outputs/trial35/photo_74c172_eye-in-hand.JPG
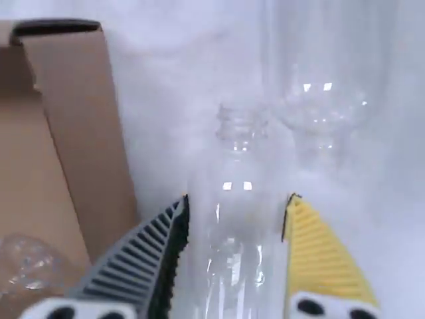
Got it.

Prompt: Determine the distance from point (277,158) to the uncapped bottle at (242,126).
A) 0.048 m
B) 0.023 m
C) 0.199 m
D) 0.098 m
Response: B)

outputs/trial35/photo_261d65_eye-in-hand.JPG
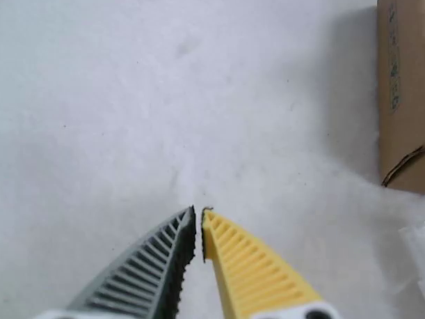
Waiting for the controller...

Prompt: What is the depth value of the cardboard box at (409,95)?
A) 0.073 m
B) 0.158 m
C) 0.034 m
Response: B)

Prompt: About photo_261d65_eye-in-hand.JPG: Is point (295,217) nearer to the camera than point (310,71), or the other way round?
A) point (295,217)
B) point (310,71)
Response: A)

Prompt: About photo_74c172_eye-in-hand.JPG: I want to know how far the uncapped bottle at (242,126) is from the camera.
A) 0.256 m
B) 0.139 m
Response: B)

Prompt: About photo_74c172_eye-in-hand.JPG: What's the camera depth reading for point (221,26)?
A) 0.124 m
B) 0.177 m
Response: A)

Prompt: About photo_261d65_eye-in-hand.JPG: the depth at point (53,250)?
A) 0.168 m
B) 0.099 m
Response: A)

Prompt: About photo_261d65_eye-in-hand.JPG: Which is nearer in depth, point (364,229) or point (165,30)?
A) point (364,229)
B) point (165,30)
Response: A)

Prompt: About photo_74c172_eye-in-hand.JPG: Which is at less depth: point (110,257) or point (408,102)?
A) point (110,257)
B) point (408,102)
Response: A)

